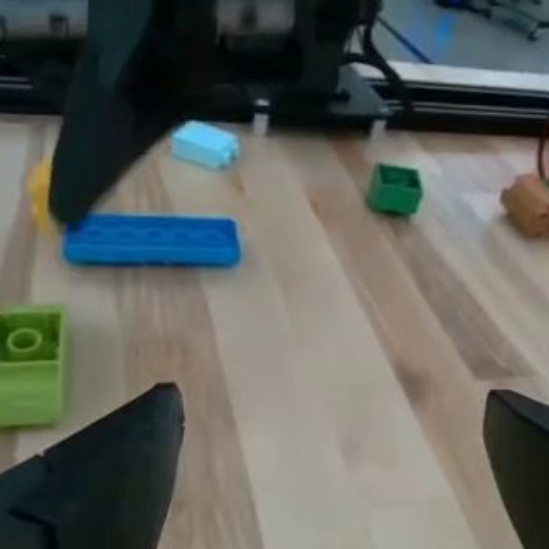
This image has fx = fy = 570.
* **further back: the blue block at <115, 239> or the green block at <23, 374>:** blue block
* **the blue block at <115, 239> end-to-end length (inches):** 4
